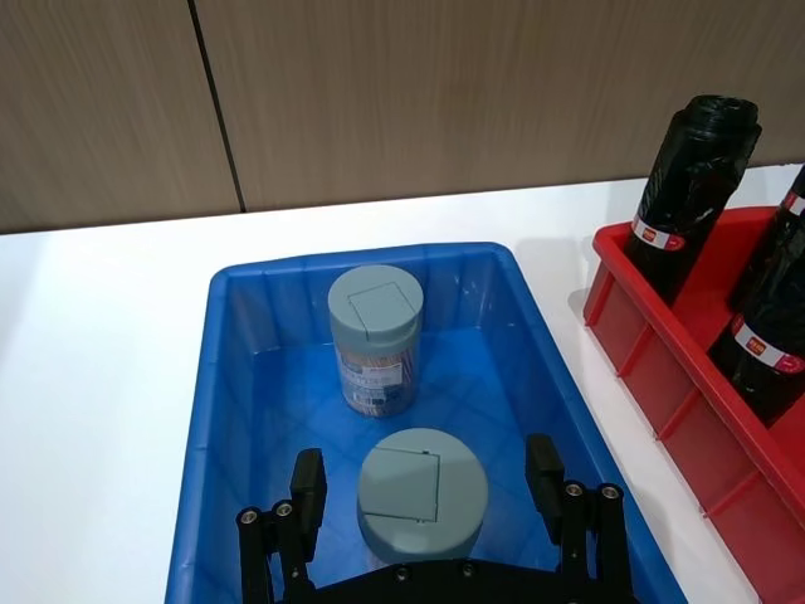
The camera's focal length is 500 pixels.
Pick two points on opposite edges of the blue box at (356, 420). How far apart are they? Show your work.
Real size ≈ 17.2 cm
Edges: (189, 438), (581, 396)
Size in pixels = √((581 − 189)² + (438 − 396)²) = 394 px
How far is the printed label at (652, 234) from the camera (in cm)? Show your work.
Real size ≈ 2.9 cm
Edges: (632, 225), (681, 248)
Size in pixels = √((681 − 632)² + (248 − 225)²) = 54 px
Depth = focal length × real size ÷ size in pixels = 500 × 2.9 ÷ 54 = 26.9 cm
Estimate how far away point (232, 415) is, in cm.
24.5
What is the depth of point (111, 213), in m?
0.409
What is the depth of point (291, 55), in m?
0.358
